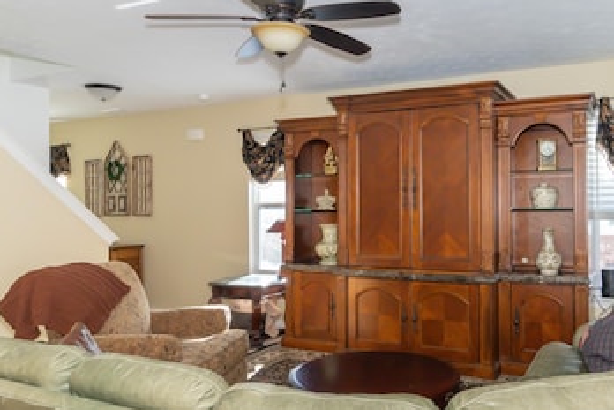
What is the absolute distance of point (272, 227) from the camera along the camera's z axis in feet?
19.7

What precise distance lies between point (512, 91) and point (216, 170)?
3.33 m

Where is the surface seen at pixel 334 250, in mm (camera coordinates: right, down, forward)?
(261, 430, 5466)

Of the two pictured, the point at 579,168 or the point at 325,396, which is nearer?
the point at 325,396

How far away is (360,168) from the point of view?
513 cm

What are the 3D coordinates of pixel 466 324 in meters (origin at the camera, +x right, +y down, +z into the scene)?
(1.28, 0.96, 4.59)

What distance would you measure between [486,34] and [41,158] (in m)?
3.79

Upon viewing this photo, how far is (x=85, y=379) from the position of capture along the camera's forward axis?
1.79 metres

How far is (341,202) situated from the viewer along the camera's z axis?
5.20m

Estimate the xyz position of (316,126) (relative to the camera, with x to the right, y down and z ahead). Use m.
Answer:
(0.10, -0.72, 5.51)

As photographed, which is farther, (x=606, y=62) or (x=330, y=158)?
(x=330, y=158)

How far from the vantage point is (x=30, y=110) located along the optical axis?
16.9ft

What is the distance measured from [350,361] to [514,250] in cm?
220

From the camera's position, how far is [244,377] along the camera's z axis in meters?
3.75

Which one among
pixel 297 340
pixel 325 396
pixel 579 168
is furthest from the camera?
pixel 297 340

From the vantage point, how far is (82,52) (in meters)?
4.60

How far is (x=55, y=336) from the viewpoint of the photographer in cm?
363

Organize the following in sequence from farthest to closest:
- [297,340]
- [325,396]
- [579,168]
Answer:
[297,340] → [579,168] → [325,396]

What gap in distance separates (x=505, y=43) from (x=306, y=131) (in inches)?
78.1

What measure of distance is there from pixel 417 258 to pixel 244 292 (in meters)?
1.80

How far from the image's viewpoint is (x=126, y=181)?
741cm

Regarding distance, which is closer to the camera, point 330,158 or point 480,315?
point 480,315

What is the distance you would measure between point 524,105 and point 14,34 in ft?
12.4
